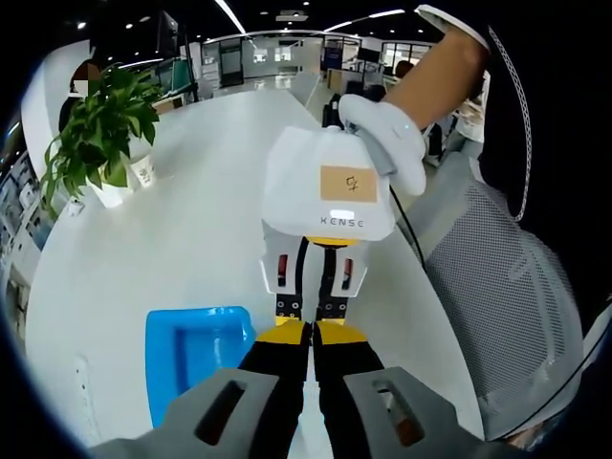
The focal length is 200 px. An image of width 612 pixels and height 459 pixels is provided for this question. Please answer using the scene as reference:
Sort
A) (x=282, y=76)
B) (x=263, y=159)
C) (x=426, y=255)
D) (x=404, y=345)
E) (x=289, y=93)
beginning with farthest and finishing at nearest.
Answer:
(x=282, y=76) > (x=289, y=93) > (x=263, y=159) > (x=426, y=255) > (x=404, y=345)

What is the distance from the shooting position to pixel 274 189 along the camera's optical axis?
0.091m

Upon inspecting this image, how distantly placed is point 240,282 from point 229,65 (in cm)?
618.8

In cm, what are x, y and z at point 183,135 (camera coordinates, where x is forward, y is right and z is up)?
(61.5, -49.5, 37.4)

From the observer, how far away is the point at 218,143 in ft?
1.724

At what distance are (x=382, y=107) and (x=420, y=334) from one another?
24.5cm

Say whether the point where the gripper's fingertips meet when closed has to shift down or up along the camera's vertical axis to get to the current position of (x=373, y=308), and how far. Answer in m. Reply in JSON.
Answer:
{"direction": "down", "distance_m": 0.037}

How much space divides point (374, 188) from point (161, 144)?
839 mm

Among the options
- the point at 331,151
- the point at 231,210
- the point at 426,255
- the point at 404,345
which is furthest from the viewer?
the point at 231,210

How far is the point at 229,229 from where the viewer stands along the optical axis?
1.000ft

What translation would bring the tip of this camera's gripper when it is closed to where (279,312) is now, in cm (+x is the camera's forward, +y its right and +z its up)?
(4.5, -2.9, -1.1)

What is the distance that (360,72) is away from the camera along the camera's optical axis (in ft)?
11.723

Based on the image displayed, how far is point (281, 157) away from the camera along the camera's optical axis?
0.315 ft

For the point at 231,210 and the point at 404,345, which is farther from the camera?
the point at 231,210

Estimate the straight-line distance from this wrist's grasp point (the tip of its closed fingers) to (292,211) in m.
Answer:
0.074

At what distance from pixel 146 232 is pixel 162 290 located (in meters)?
0.143

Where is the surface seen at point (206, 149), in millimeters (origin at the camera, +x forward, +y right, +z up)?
(503, -302, 237)

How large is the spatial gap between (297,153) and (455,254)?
0.924 ft

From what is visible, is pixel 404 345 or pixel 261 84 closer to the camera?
pixel 404 345

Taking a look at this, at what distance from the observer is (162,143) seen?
1.914 ft

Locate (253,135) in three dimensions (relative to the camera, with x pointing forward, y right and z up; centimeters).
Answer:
(56.0, -17.1, 29.4)

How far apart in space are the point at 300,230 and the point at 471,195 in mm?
275

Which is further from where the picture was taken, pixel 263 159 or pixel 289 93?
pixel 289 93

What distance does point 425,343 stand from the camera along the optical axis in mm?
189

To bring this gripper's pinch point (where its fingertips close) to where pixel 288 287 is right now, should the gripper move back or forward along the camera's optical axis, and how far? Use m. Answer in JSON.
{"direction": "forward", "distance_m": 0.043}

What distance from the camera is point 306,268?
264 millimetres

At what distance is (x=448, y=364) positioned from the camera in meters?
0.164
